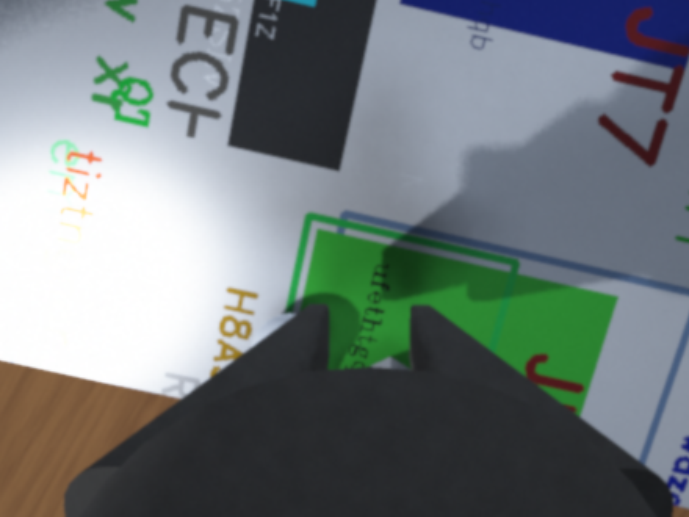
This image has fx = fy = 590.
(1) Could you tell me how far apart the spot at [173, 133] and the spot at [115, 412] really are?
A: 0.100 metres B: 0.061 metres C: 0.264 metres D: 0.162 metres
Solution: A: 0.100 metres
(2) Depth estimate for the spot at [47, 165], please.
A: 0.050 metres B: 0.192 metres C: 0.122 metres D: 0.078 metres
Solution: B: 0.192 metres
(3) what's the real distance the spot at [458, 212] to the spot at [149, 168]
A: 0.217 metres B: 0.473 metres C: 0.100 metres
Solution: C: 0.100 metres
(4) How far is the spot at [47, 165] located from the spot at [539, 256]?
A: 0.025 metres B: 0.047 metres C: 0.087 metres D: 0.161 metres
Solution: D: 0.161 metres
